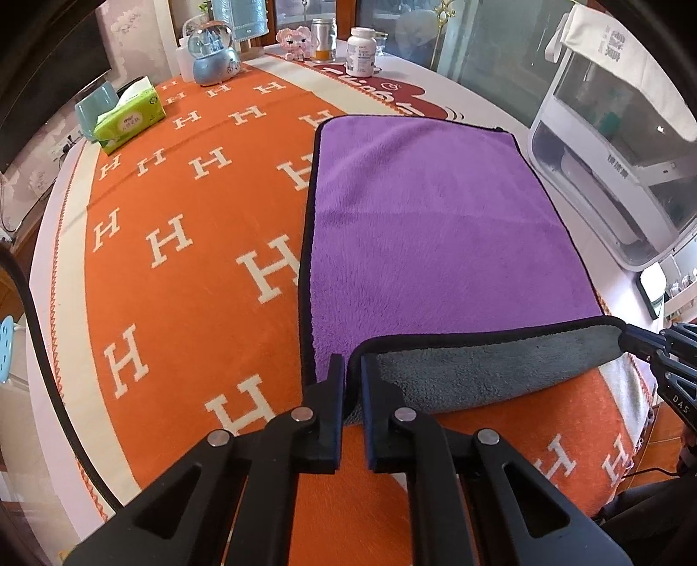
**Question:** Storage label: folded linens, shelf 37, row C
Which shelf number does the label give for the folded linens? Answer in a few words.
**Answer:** Shelf 37

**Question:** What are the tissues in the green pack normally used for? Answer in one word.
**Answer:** Wiping

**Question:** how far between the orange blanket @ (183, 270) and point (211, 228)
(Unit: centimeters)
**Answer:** 4.5

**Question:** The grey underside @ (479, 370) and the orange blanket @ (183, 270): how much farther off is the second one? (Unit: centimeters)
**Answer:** 5.5

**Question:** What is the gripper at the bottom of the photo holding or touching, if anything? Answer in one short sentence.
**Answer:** It is holding a corner of the purple and grey towel.

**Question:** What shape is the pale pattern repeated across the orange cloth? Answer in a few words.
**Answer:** The letter H

